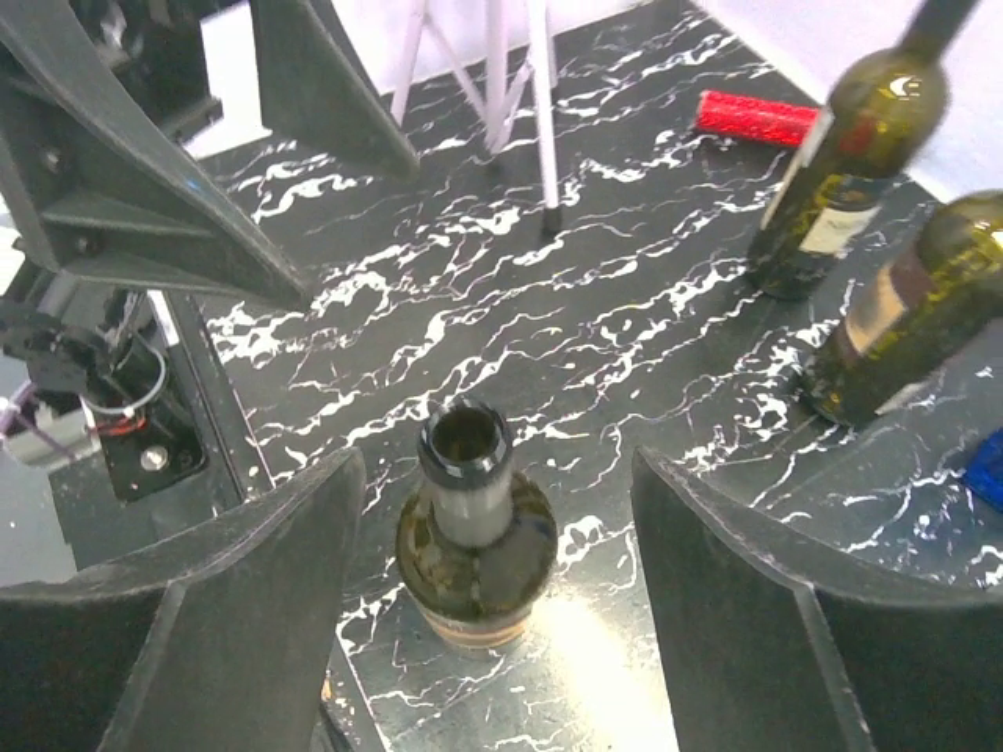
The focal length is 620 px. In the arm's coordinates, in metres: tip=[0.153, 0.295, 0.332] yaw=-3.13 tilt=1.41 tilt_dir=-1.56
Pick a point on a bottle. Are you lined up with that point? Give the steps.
Bottle: at (470, 541)
Spot straight below the gripper: (497, 587)
Offset right in the picture ~ -0.010 m
Offset up in the picture ~ 0.011 m
Picture right, in the arm's axes = (cos(yaw), sin(yaw)) = (cos(-3.13), sin(-3.13)) = (-1.000, -0.012)
Picture up, in the arm's axes = (-sin(yaw), cos(yaw)) = (0.012, -1.000)
Move = offset right * picture right + offset up * picture up = -0.010 * (-1.000, -0.012) + 0.011 * (0.012, -1.000) = (0.010, -0.011) m
Goal = tip + move = (0.153, 0.295) + (0.010, -0.011) = (0.163, 0.284) m
Length of the move = sqrt(0.010**2 + (-0.011)**2) = 0.015 m
Lined up (within 0.02 m)? 0.015 < 0.02, so yes
